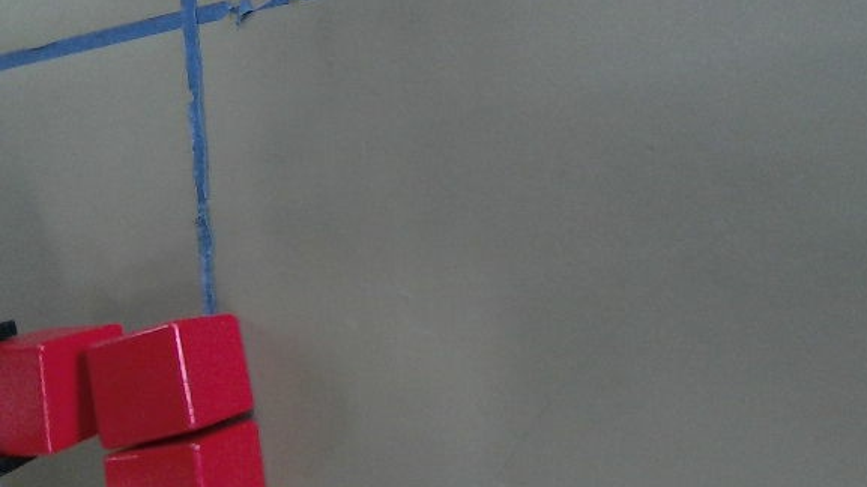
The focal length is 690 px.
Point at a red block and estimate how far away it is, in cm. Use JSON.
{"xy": [169, 381], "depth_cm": 31.3}
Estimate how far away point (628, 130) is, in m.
0.325
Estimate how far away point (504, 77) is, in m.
0.342
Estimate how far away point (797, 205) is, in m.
0.305
